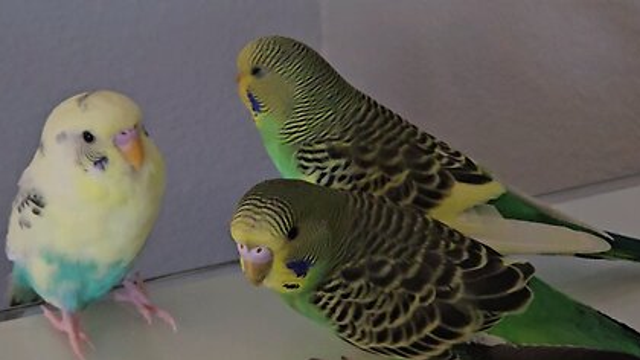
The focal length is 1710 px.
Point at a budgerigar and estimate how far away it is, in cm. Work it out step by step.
Location: (86, 209)
Endpoints: (76, 356), (107, 90)
Size in pixels = sqrt((107 - 76)**2 + (356 - 90)**2) = 268 px
Real size ~ 9.5 cm
Distance = focal length * real size / size in pixels = 1710 * 9.5 / 268 = 60.6 cm
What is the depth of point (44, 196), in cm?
60.9
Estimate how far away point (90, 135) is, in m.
0.596
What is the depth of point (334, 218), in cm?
57.7
